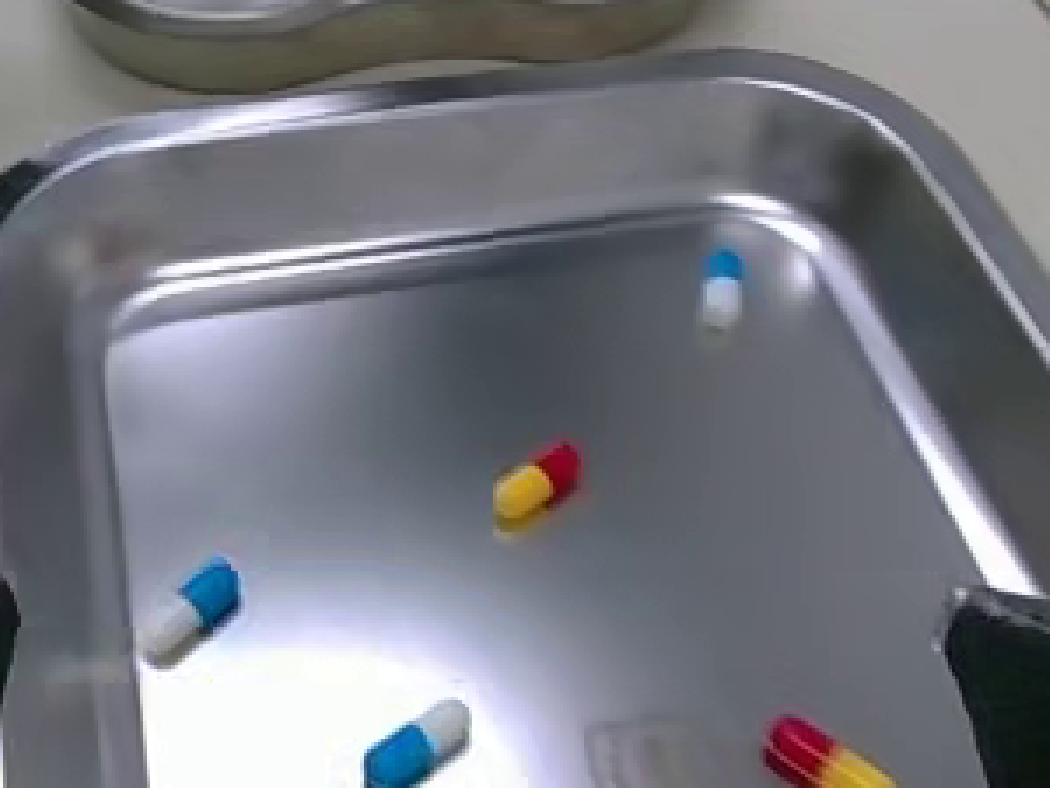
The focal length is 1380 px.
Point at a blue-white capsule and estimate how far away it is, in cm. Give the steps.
Pixel: (208, 600)
Edges: (147, 659), (234, 572)
Apparent size = sqrt((234 - 147)^2 + (659 - 572)^2) = 123 px
Physical size ≈ 2.1 cm
Depth = focal length * physical size / apparent size = 1380 * 2.1 / 123 = 23.6 cm
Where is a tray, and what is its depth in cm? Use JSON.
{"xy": [267, 330], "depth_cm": 28.2}
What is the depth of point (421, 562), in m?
0.249
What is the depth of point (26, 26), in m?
0.341
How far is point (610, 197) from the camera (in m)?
0.302
